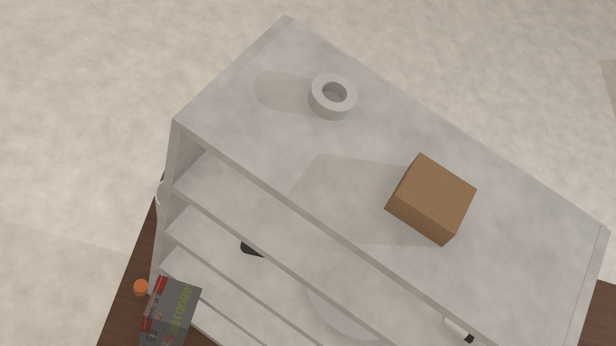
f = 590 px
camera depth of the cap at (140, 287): 108.0cm.
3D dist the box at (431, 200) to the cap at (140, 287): 64.3cm.
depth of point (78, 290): 167.4cm.
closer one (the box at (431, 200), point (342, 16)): The box at (431, 200).
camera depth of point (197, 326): 108.0cm.
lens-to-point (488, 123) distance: 248.4cm.
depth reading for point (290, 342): 97.3cm.
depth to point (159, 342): 98.1cm.
